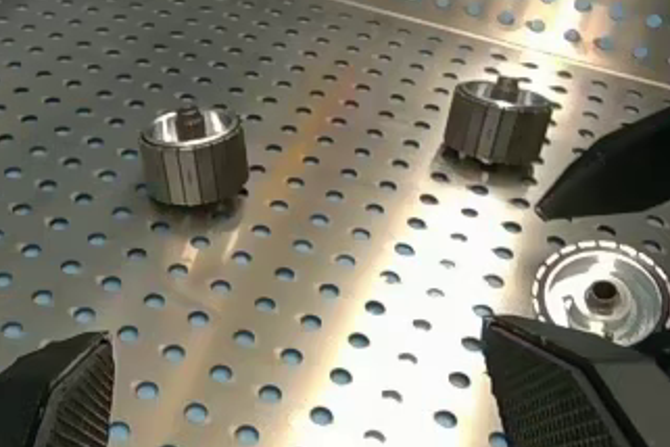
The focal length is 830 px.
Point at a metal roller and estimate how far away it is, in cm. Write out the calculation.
Pixel: (497, 126)
Edge pixels: (452, 108), (543, 133)
Size in pixels = √((543 − 452)² + (133 − 108)²) = 94 px
Physical size ≈ 3.3 cm
Depth = focal length × physical size ÷ size in pixels = 830 × 3.3 ÷ 94 = 29.1 cm
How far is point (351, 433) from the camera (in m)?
0.213
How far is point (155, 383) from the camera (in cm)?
22.2
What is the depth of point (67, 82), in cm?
32.6
